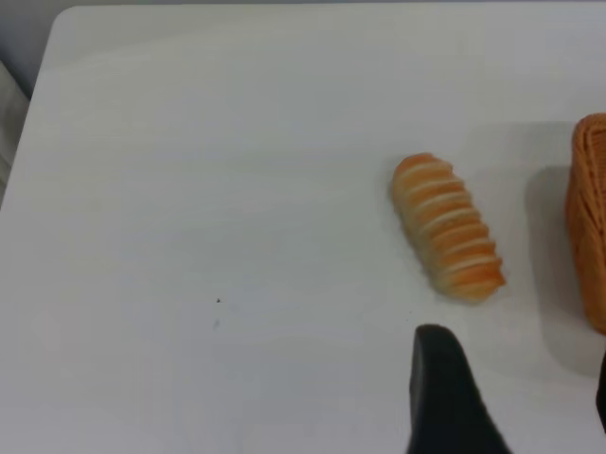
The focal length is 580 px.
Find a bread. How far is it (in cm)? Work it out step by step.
Position in the image: (447, 232)
Endpoints: (408, 157), (483, 299)
Size in the image = √((483 - 408)² + (299 - 157)²) = 161 px
True size ≈ 14.6 cm
Distance = focal length · true size / size in the image = 580 · 14.6 / 161 = 52.6 cm
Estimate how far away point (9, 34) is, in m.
0.67
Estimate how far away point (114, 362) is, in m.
0.48
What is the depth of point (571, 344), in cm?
49.1
